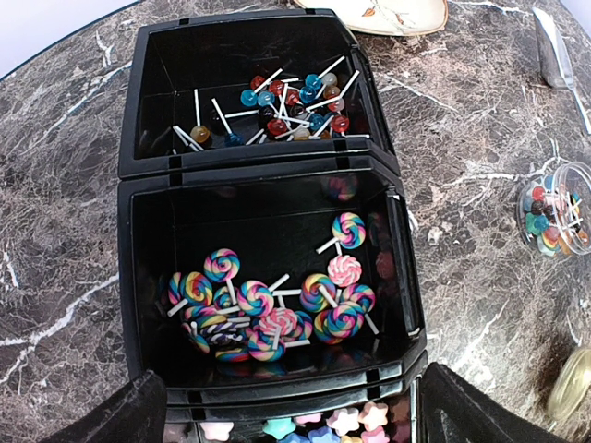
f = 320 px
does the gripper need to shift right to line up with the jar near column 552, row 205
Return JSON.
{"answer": true}
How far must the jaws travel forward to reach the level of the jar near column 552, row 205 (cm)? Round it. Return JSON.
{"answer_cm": 15}
